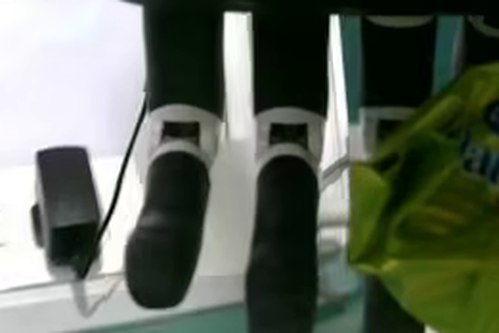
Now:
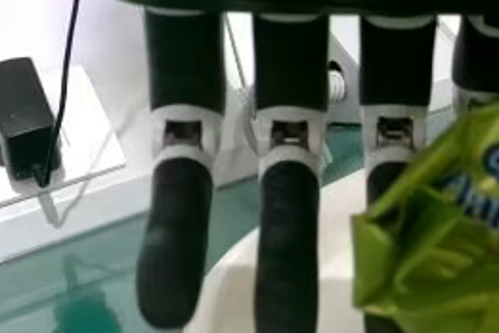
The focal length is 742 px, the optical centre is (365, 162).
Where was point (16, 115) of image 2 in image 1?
[63, 205]
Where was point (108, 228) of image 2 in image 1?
[135, 326]
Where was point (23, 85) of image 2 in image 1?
[75, 176]
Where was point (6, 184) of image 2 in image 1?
[42, 267]
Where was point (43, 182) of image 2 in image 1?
[80, 273]
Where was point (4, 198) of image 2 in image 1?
[39, 280]
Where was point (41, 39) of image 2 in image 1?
[95, 123]
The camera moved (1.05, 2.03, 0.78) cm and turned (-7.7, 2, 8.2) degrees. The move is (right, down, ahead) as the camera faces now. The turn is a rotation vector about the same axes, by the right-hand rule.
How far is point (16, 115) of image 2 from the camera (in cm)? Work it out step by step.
In image 1: (63, 205)
Lens distortion: too large to triangulate
Depth by eye ≈ 35.3 cm
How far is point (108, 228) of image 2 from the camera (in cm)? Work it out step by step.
In image 1: (135, 326)
Lens distortion: too large to triangulate
Depth by eye ≈ 39.2 cm
